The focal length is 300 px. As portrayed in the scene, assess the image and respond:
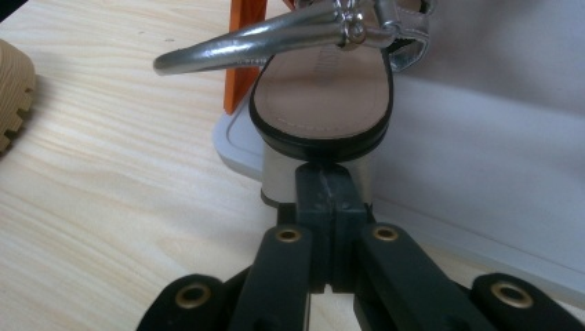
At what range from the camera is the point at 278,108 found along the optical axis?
0.10 metres

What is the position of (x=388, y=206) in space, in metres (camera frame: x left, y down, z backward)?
(-0.051, 0.021, -0.158)

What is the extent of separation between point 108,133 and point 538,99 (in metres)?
0.28

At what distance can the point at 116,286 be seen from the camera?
0.16 metres

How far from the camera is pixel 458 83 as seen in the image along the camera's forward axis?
19.3 centimetres

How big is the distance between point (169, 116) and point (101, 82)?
7.7 cm

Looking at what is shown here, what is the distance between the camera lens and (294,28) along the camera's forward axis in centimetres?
8.7

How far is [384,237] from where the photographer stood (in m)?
0.07

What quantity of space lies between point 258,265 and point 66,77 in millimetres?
276

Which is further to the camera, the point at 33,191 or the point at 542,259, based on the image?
the point at 33,191

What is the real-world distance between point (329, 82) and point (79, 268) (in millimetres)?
172

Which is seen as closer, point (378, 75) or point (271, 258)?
point (271, 258)

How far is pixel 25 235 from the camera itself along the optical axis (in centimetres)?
18.2

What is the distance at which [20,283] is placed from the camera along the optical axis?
168 millimetres

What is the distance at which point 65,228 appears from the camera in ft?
0.60

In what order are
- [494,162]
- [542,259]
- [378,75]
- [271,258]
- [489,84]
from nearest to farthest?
[271,258], [378,75], [542,259], [494,162], [489,84]

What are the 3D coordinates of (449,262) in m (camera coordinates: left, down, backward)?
(-0.080, 0.050, -0.152)
